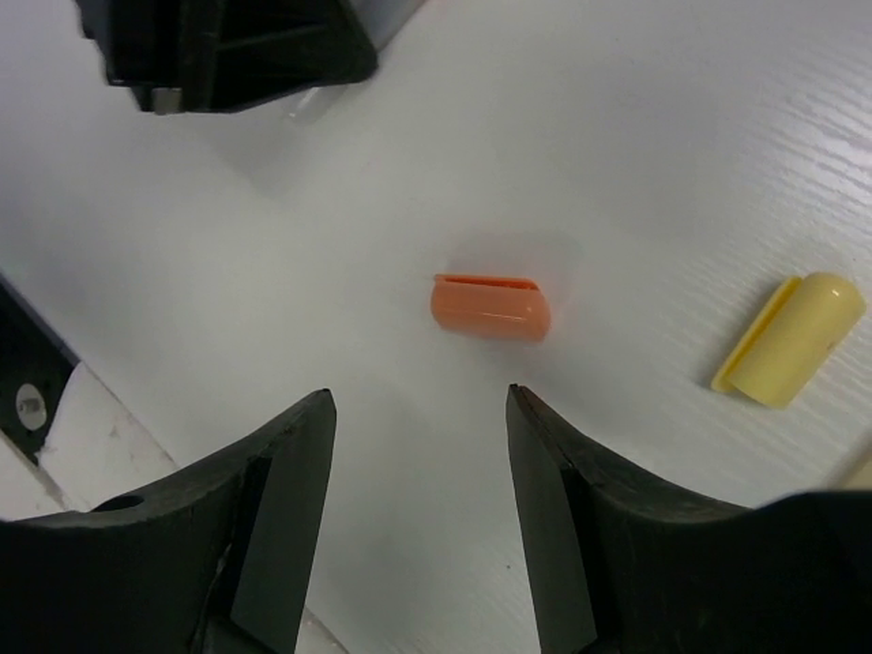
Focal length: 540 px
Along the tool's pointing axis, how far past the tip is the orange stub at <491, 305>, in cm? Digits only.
4.5
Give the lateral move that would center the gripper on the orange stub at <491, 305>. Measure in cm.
2.3 to the right
